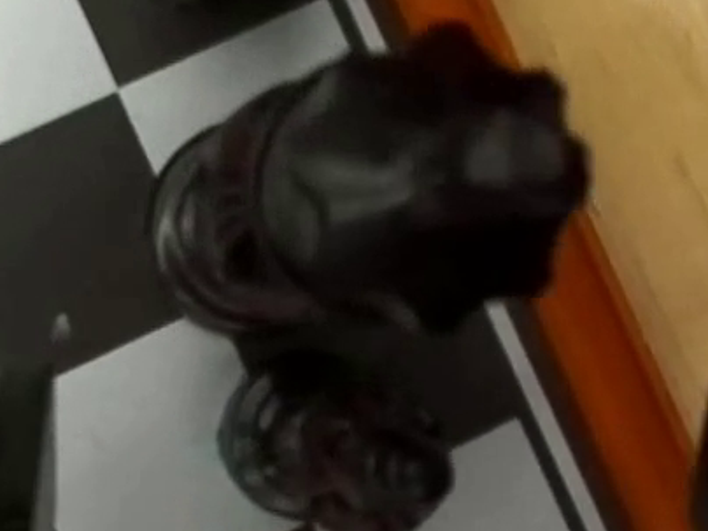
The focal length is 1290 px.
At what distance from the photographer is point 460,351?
0.226m

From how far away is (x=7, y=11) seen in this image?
21.0 cm

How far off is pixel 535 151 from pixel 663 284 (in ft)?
0.521

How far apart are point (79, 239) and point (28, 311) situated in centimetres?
1.5

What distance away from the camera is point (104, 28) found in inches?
8.43

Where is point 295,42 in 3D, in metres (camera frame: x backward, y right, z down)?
(-0.222, -0.011, -0.038)

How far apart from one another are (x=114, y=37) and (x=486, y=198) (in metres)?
0.123

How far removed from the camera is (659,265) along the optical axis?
10.18 inches

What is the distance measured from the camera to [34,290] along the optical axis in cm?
20.9

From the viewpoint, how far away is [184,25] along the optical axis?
0.218 meters

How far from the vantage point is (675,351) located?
0.258 meters

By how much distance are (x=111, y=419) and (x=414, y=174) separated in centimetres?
11.6

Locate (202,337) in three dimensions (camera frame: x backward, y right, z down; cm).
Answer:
(-21.6, -2.6, 1.2)

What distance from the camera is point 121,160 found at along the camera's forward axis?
0.214m

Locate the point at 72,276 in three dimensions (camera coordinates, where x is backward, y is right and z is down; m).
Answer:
(-0.210, -0.047, 0.002)

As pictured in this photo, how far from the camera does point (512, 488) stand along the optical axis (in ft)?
0.747

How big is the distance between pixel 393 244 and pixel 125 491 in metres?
0.113
